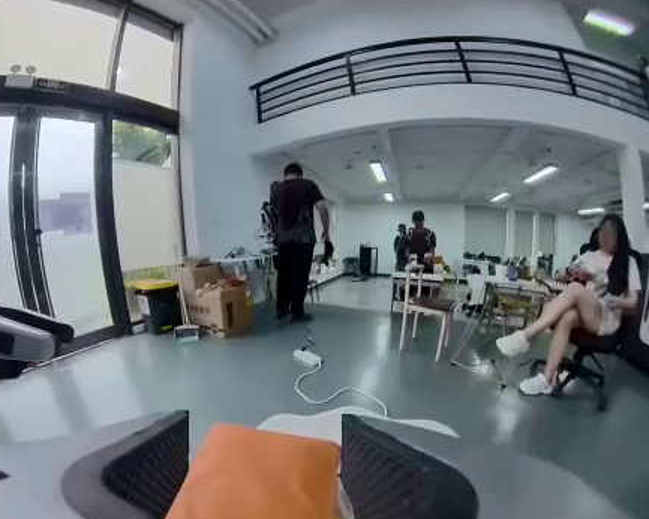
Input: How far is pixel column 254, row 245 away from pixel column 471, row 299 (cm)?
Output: 375.6 cm
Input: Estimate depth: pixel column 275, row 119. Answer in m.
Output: 3.243 m
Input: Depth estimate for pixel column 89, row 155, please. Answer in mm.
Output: 1433 mm
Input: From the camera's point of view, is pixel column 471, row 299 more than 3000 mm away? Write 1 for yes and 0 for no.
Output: 1
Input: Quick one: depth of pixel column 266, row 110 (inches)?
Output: 134.1 in
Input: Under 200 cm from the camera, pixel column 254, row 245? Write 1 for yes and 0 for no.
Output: 0
